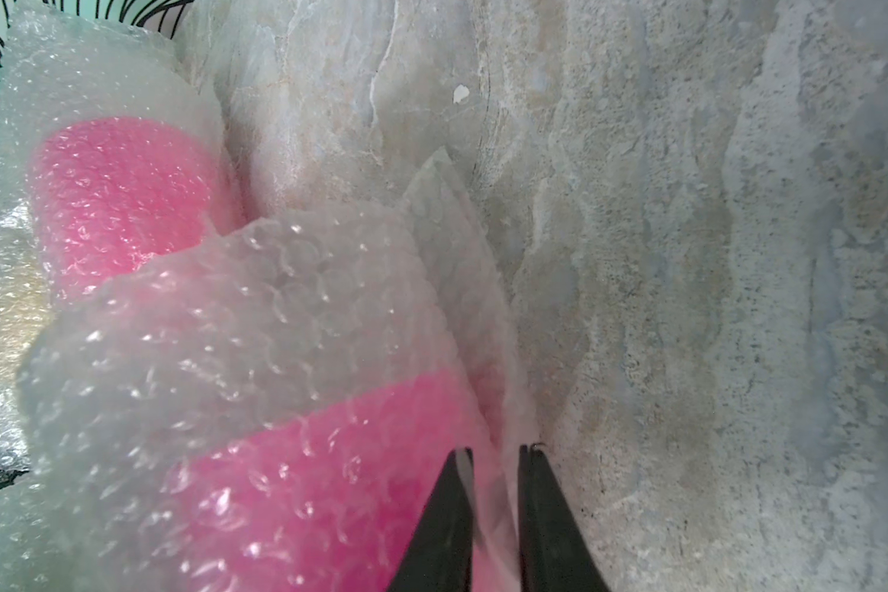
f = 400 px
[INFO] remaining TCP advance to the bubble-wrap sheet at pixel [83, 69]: 7.3 inches
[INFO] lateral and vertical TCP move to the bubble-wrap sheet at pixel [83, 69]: Left by 9.3 inches and up by 2.8 inches
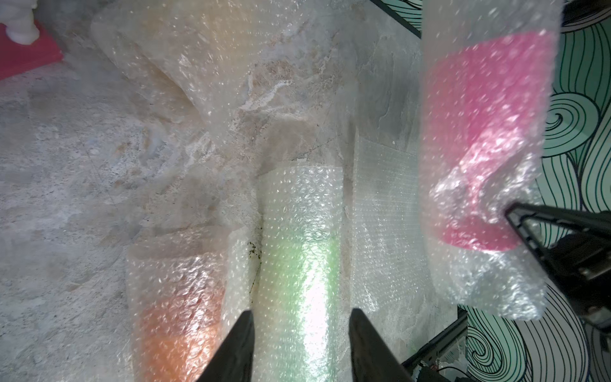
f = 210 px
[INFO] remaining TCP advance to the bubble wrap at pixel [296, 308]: 3.9 inches
